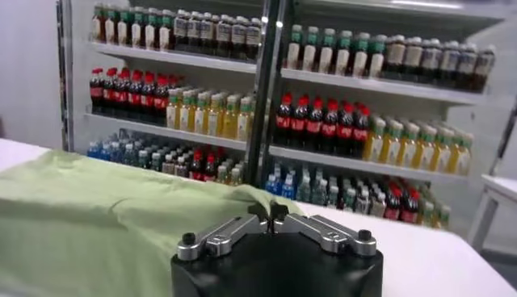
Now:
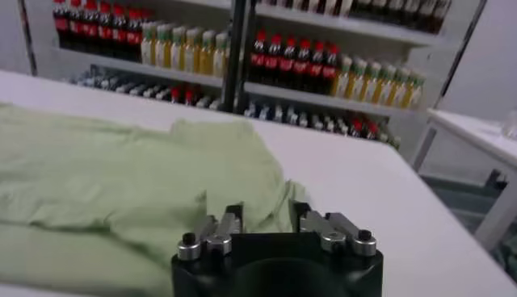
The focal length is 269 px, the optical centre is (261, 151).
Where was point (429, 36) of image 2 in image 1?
[470, 95]
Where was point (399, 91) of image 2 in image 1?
[443, 154]
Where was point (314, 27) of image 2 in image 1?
[342, 88]
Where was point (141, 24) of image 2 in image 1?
[168, 90]
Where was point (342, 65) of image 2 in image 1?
[375, 127]
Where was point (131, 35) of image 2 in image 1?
[157, 101]
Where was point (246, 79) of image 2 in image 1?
[271, 142]
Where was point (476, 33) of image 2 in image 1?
out of view
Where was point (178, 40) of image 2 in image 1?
[202, 104]
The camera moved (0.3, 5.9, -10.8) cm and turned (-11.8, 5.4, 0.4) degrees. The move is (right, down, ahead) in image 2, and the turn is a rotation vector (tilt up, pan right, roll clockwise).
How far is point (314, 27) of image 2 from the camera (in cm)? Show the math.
Same point in image 1: (342, 88)
Lens distortion: small
Corrected for the turn = (342, 88) rotated by (11.8, -5.4, -0.4) degrees = (319, 28)
Disparity in x = 319 - 314 = 5 px, too small to triangulate
Depth ≈ 149.4 cm
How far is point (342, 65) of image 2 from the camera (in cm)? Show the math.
Same point in image 1: (375, 127)
Lens distortion: small
Corrected for the turn = (375, 127) rotated by (11.8, -5.4, -0.4) degrees = (350, 70)
Disparity in x = 350 - 342 = 8 px, too small to triangulate
Depth ≈ 131.5 cm
